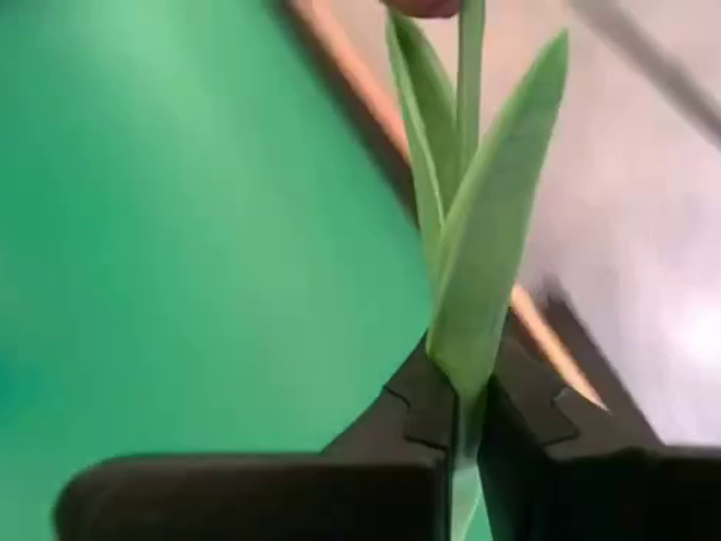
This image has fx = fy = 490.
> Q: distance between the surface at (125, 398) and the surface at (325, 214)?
17.6 centimeters
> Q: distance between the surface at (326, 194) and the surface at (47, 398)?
22.2 centimeters
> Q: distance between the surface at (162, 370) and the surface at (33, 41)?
30.6 centimeters
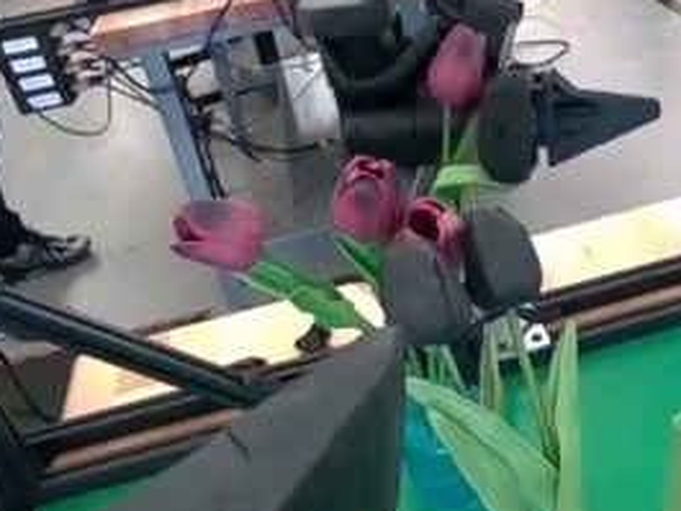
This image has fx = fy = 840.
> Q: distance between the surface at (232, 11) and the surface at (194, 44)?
11.4 centimeters
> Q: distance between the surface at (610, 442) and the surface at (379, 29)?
35.1 centimeters
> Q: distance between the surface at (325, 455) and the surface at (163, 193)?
289.4 centimeters
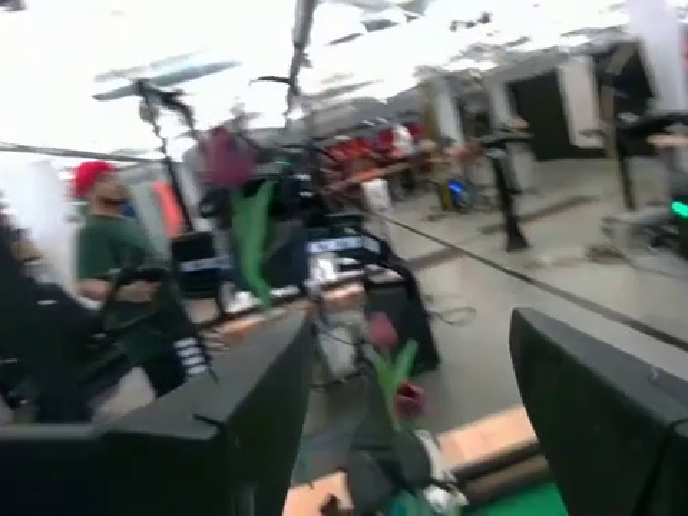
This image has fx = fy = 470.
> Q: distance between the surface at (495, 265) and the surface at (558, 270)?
60.1 centimeters
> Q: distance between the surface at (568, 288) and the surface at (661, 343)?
94.2 centimeters
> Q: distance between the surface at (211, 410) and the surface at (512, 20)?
565.8 centimeters
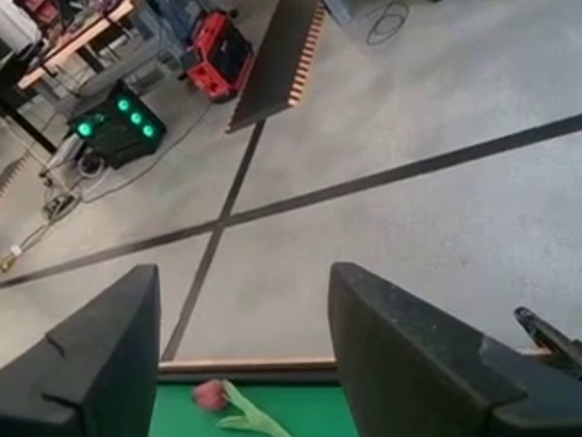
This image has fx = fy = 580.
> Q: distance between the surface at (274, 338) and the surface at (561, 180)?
97.0 centimeters
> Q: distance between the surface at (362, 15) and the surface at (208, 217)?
137.7 centimeters
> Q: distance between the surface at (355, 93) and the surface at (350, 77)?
14.2 centimeters
